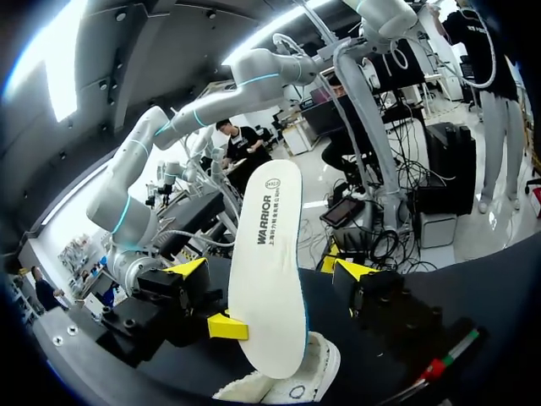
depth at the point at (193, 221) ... 117.2 centimetres
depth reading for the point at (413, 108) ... 78.4 centimetres
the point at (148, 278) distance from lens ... 6.4 centimetres
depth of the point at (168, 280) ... 6.6 centimetres
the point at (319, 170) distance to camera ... 276.5 centimetres
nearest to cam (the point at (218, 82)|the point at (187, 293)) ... the point at (187, 293)
